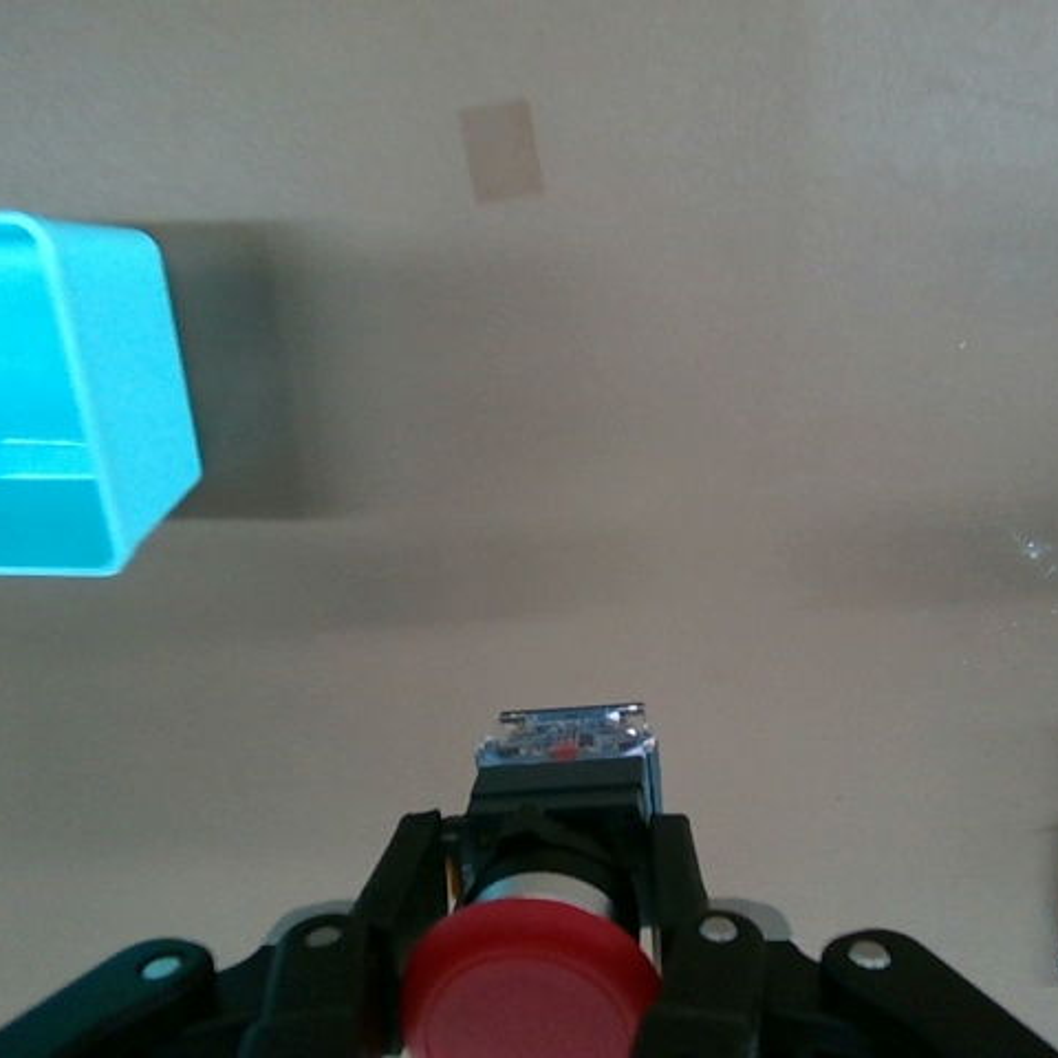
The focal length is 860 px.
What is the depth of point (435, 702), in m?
0.362
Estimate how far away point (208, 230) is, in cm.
29.4
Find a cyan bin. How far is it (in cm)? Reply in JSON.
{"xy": [42, 435], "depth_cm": 32.5}
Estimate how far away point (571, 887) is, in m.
0.126
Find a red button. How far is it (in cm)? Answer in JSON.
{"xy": [512, 979], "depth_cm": 11.2}
